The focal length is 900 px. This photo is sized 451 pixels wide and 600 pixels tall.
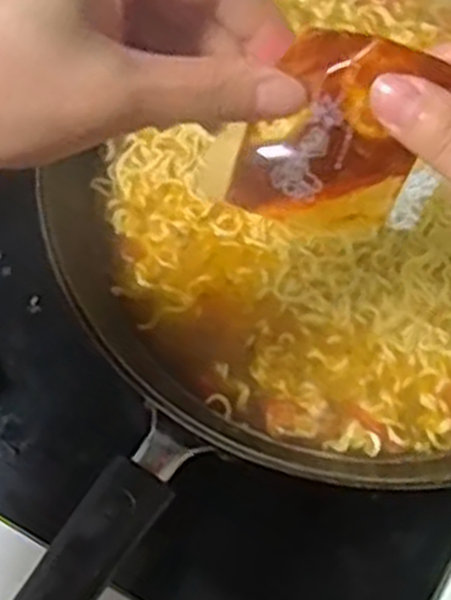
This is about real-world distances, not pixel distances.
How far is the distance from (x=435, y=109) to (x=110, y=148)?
266 mm

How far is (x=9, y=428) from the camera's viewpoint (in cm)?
54.5

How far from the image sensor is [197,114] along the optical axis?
0.851 ft

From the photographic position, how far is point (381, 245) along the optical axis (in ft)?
1.497

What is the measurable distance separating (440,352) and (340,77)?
215 mm

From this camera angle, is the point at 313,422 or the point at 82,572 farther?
the point at 313,422

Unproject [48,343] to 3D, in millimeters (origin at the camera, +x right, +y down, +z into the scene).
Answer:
(-111, 27, 561)

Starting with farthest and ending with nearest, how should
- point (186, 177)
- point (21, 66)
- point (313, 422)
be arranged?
point (186, 177)
point (313, 422)
point (21, 66)

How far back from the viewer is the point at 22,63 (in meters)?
0.239

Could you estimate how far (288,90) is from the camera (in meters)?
0.263

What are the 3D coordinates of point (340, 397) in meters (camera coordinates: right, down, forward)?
(0.057, 0.048, 0.442)

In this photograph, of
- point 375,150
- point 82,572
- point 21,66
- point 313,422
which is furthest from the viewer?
point 313,422

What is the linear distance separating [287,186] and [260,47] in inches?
1.82

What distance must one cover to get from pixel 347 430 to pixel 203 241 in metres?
0.122

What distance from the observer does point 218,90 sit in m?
0.257

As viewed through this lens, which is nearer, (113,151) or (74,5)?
(74,5)

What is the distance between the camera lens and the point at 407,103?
0.835 feet

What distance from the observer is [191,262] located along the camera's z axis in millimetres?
466

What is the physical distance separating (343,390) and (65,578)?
0.164 metres

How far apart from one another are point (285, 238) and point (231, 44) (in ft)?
0.611

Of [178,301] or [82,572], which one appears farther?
[178,301]

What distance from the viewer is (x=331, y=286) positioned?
458 mm

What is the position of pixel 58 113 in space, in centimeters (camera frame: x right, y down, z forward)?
(-4.4, -4.9, 24.3)
